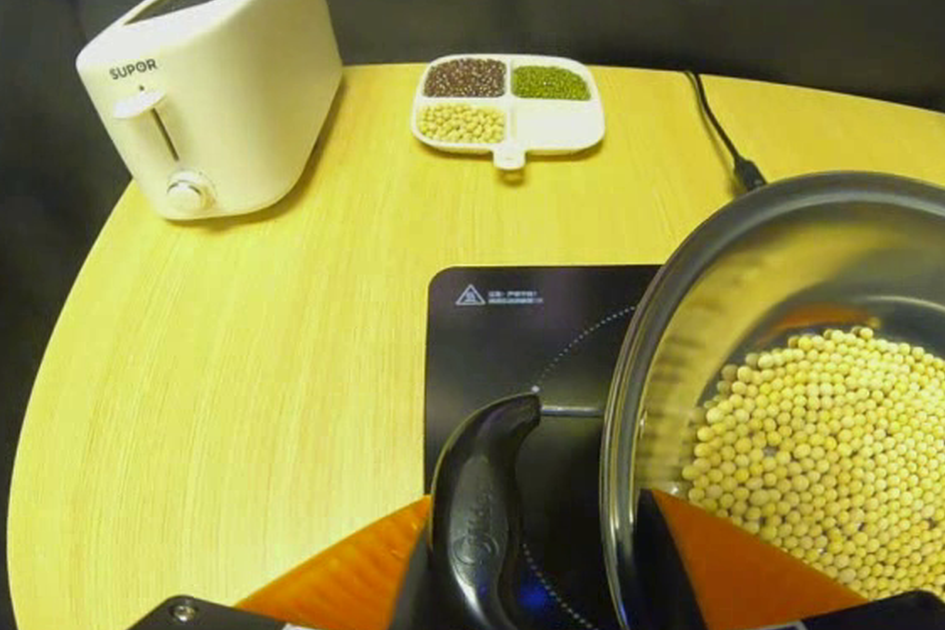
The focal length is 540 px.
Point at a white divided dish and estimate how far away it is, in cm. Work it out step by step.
Pixel: (555, 128)
Edges: (413, 107), (603, 117)
Size in pixels = √((603 - 413)² + (117 - 107)²) = 190 px
Real size ≈ 16.0 cm
Distance from the camera = focal length · real size / size in pixels = 540 · 16.0 / 190 = 45.5 cm
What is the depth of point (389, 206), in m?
0.362
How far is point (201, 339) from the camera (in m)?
0.278
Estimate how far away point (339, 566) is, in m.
0.094
